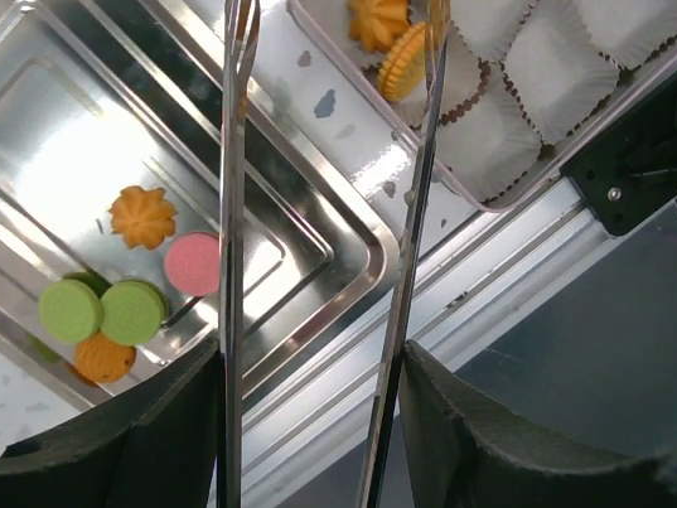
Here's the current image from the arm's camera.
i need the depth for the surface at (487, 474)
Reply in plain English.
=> It's about 6.4 centimeters away.
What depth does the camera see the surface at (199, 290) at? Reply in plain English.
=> Close to 34.0 centimeters.
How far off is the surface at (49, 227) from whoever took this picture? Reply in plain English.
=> Somewhere near 32.7 centimeters.
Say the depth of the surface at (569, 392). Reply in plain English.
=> Looks like 39.3 centimeters.
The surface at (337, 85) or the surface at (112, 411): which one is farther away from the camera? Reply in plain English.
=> The surface at (337, 85), by depth.
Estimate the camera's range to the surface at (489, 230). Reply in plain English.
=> Roughly 35.1 centimeters from the viewpoint.
